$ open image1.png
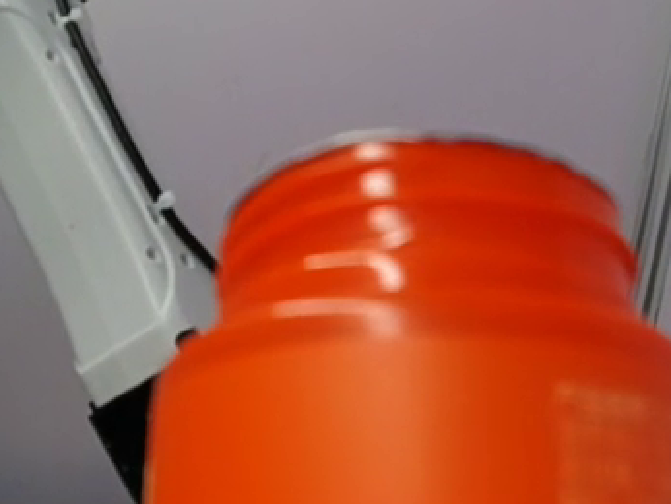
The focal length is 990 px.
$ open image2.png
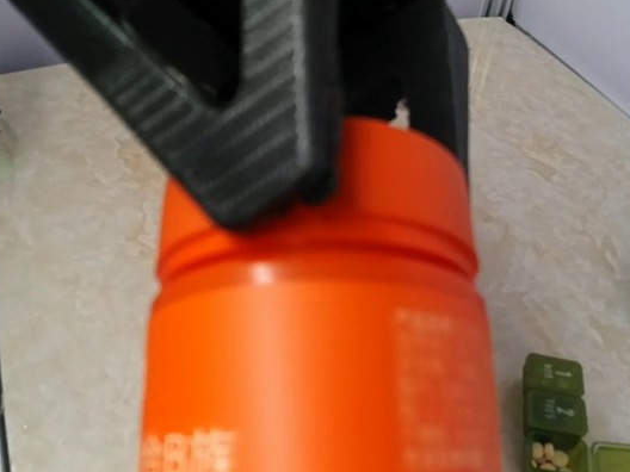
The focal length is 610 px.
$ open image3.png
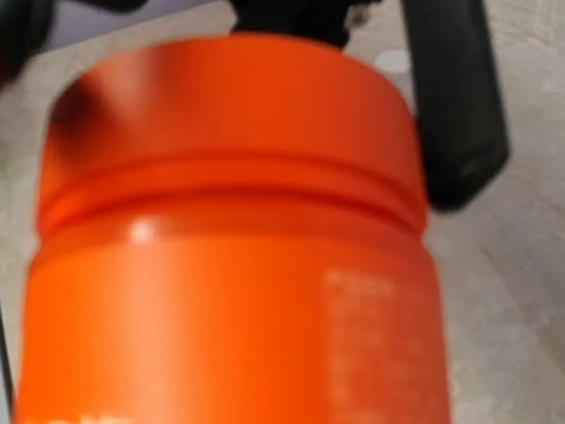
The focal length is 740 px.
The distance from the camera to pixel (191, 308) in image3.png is 6 cm.
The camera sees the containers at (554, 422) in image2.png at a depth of 36 cm.
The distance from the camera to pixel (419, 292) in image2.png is 7 cm.
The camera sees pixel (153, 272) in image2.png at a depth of 45 cm.
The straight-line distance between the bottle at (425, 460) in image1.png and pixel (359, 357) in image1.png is 1 cm.
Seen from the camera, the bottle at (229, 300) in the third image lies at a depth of 7 cm.
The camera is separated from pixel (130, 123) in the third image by 7 cm.
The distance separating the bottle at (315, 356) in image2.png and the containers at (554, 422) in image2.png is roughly 35 cm.
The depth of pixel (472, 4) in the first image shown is 87 cm.
